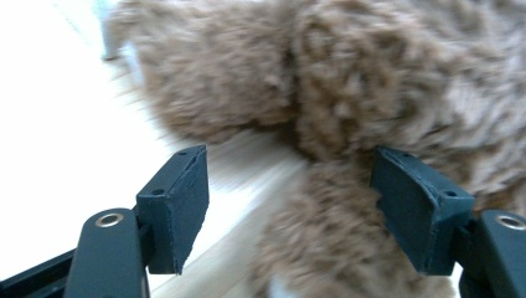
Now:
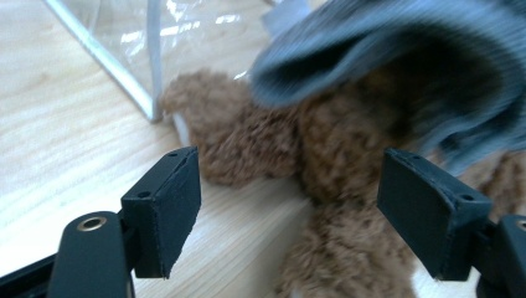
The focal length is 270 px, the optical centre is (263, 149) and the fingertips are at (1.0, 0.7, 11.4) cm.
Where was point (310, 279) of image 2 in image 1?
[299, 262]
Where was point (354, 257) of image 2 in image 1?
[365, 231]
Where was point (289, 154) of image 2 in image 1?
[280, 90]
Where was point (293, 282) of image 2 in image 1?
[274, 265]
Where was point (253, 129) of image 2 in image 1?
[226, 52]
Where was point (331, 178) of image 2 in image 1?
[336, 121]
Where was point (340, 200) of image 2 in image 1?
[346, 156]
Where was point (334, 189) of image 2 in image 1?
[338, 139]
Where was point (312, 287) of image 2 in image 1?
[300, 273]
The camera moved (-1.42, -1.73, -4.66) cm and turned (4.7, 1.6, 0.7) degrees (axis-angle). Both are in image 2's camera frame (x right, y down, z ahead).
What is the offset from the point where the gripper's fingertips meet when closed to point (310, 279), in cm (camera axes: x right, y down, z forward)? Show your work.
Match in image 1: (299, 262)
Lens distortion: small
Without the rotation = (299, 262) rotated by (-4.7, -1.6, -0.7) degrees = (294, 288)
Disparity in x = 294 − 310 = -16 px
Pixels from centre = 294 − 263 = 31 px
Depth = (focal length × move right − pixels from centre × move ahead) ÷ disparity = (270 × (-1.42) − 31 × (-4.66)) ÷ (-16) = (-383.4 − (-144.46)) ÷ (-16) = -238.94 ÷ (-16) = 14.9 cm
Right of the camera = (x − centre x) × depth ÷ focal length = (310 − 263) × 14.9 ÷ 270 = 2.6 cm
Down from the camera = (y − centre y) × depth ÷ focal length = (279 − 149) × 14.9 ÷ 270 = 7.2 cm
Offset = (right, down, depth) − fingertips = (2.6, 7.2, 14.9) − (1.0, 0.7, 11.4) = (1.6, 6.5, 3.5) cm
Would closing now pinch that exact spot? no
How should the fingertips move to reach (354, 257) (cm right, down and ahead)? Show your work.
Match in image 1: (365, 231)
Lens distortion: small
Without the rotation = (365, 231) rotated by (-4.7, -1.6, -0.7) degrees = (360, 254)
Disparity in x = 360 − 354 = 6 px, too small to triangulate
Depth ≈ 15.3 cm
Right of the camera = (x − centre x) × depth ÷ focal length = (354 − 263) × 15.3 ÷ 270 = 5.2 cm
Down from the camera = (y − centre y) × depth ÷ focal length = (257 − 149) × 15.3 ÷ 270 = 6.1 cm
Offset = (right, down, depth) − fingertips = (5.2, 6.1, 15.3) − (1.0, 0.7, 11.4) = (4.2, 5.4, 3.9) cm
Would closing now pinch that exact spot? no
